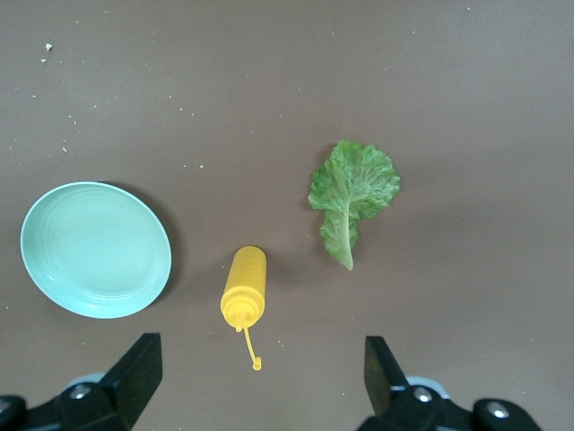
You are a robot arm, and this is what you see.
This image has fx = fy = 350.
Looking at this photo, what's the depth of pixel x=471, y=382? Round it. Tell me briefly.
The camera depth at pixel x=471, y=382 is 0.58 meters.
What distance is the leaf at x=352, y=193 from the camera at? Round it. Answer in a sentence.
Along the camera's viewing axis, the leaf at x=352, y=193 is 0.47 meters out.
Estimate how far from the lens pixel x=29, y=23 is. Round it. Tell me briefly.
The image puts pixel x=29, y=23 at a depth of 0.41 meters.
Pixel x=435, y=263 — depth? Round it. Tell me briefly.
The image puts pixel x=435, y=263 at a depth of 0.52 meters.
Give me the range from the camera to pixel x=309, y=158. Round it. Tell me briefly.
The camera depth at pixel x=309, y=158 is 0.47 meters.
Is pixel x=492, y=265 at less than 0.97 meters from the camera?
Yes.
